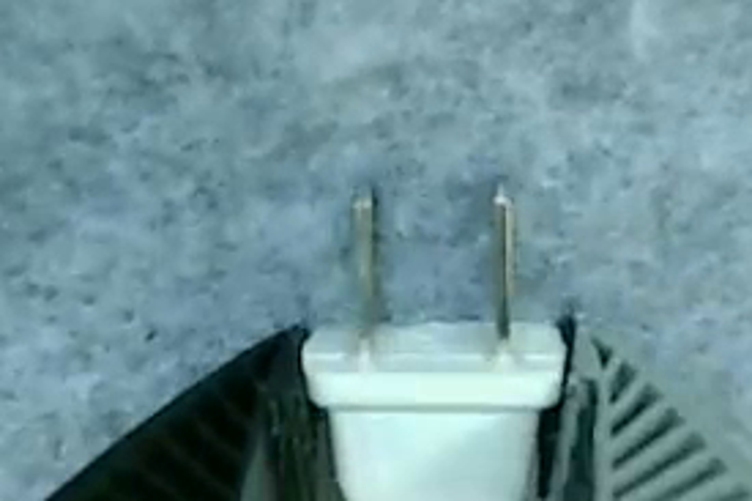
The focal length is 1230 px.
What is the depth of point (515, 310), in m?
0.117
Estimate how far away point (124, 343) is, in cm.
11.8
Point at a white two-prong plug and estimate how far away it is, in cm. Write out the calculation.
Pixel: (430, 403)
Edges: (329, 416), (529, 470)
Size in pixels = √((529 - 329)² + (470 - 416)²) = 207 px
Physical size ≈ 2.0 cm
Distance from the camera = focal length × physical size / size in pixels = 1230 × 2.0 / 207 = 11.9 cm
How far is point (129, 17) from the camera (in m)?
0.101
